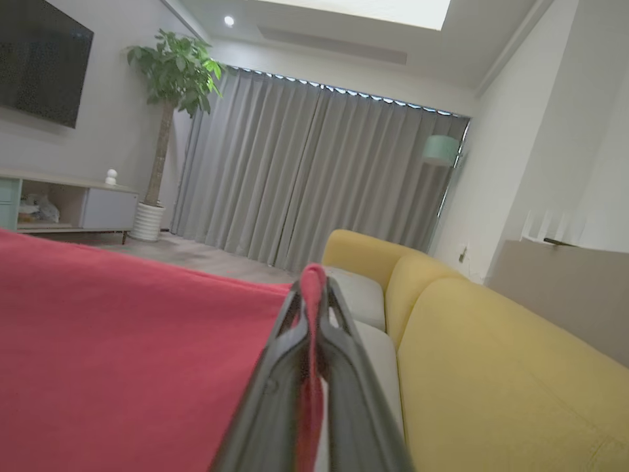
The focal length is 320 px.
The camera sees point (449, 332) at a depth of 2.6 ft.
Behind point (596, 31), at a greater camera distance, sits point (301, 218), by 7.3 ft.
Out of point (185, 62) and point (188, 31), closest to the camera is point (185, 62).
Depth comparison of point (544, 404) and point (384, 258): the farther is point (384, 258).
